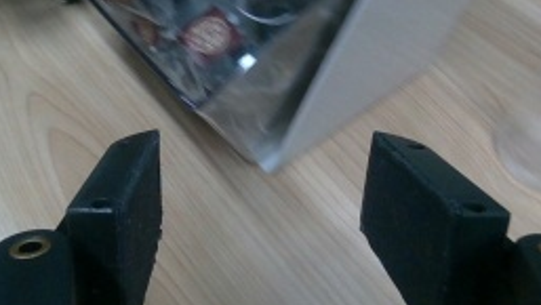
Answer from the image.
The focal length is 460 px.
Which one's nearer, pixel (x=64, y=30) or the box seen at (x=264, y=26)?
The box seen at (x=264, y=26).
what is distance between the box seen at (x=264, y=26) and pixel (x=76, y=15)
16.3 centimeters.
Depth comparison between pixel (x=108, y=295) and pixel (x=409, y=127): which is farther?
Pixel (x=409, y=127).
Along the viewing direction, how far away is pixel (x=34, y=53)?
24.9 centimeters.
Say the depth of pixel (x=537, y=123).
23.2 centimeters.
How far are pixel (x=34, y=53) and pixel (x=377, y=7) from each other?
19.1 centimeters.
